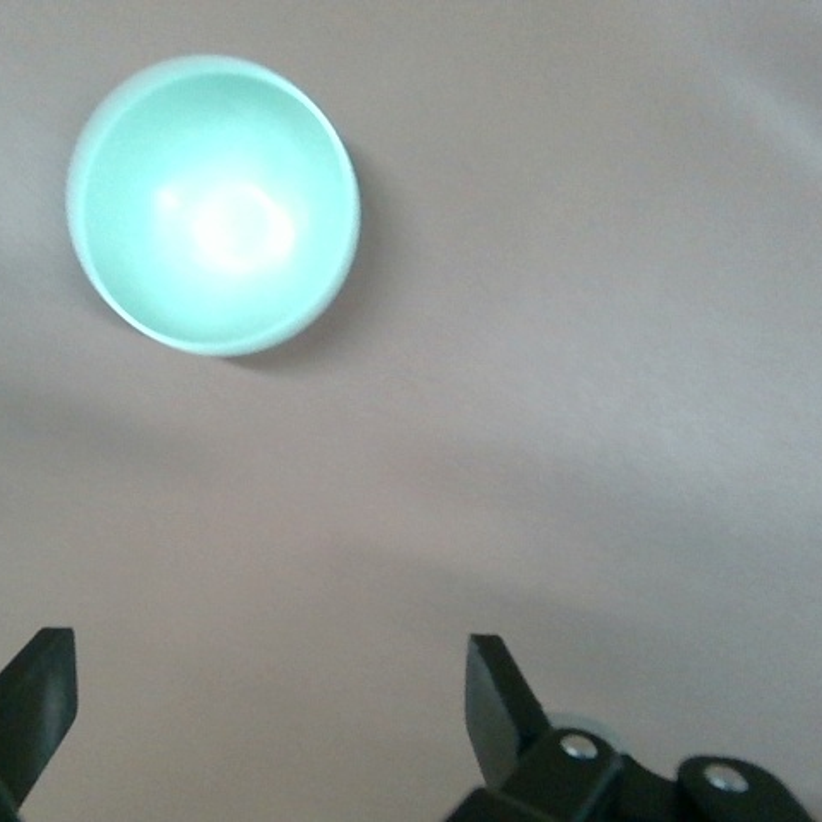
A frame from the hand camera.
The lateral and vertical move bringing the gripper in line with the green bowl at pixel (214, 214) is 0.04 metres to the left and 0.15 metres up.
The approach-axis offset between the TCP and the green bowl at pixel (214, 214) is 0.21 metres.
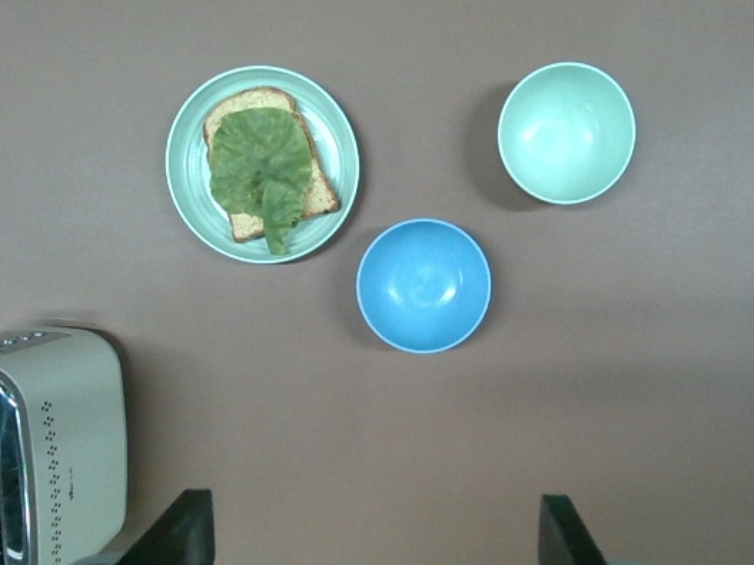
The lateral and vertical move bringing the gripper in line with the bowl at pixel (425, 272) is 0.02 metres to the right and 0.07 metres up.
The approach-axis offset between the TCP and the bowl at pixel (425, 272) is 0.44 metres.
